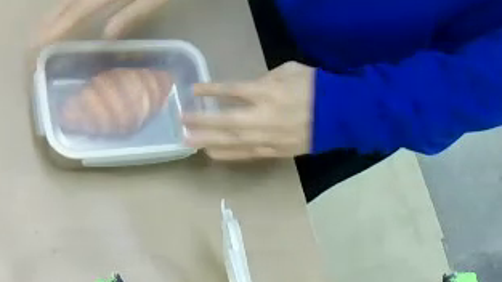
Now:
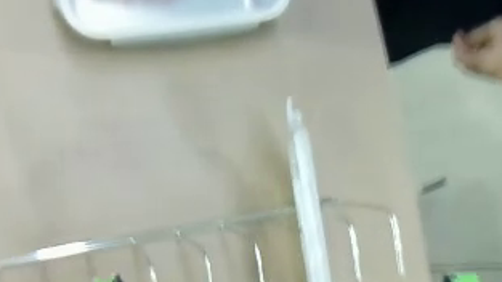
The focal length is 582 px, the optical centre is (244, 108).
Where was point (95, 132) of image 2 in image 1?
[68, 236]
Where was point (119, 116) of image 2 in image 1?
[87, 224]
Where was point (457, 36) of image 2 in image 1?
[363, 166]
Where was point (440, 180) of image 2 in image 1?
out of view
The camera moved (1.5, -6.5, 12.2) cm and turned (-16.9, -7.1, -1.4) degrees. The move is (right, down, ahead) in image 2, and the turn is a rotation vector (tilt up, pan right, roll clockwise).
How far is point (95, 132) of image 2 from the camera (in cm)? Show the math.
Same point in image 1: (68, 236)
Lens distortion: too large to triangulate
Depth ≈ 46.5 cm
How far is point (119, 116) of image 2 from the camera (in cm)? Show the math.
Same point in image 1: (87, 224)
Lens distortion: too large to triangulate
Depth ≈ 47.3 cm
